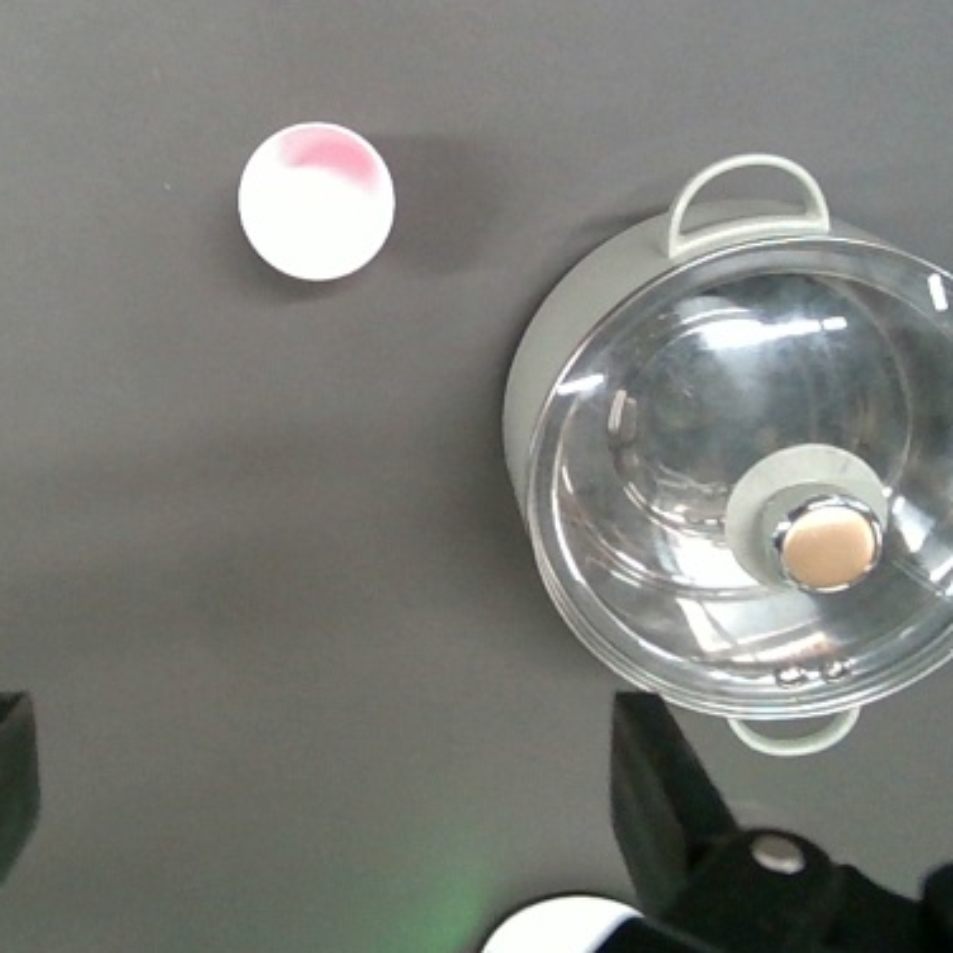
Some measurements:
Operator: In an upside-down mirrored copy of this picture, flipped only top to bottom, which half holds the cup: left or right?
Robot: left
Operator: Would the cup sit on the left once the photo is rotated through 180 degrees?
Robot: no
